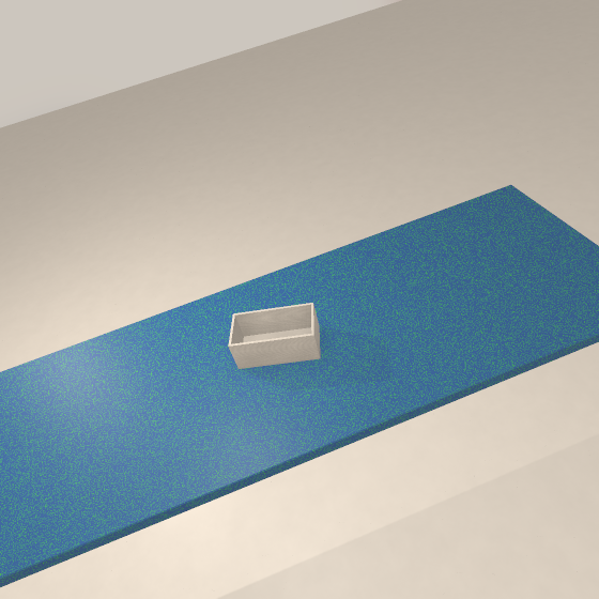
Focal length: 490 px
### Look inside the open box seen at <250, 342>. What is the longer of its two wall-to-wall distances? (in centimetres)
17.4

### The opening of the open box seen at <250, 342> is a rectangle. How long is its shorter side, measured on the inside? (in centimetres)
8.7

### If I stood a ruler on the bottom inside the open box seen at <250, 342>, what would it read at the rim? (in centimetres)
7.3

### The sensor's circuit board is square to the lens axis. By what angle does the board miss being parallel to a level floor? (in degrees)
48

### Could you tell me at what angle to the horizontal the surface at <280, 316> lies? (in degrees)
90

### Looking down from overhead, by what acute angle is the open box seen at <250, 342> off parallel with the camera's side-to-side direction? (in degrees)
0

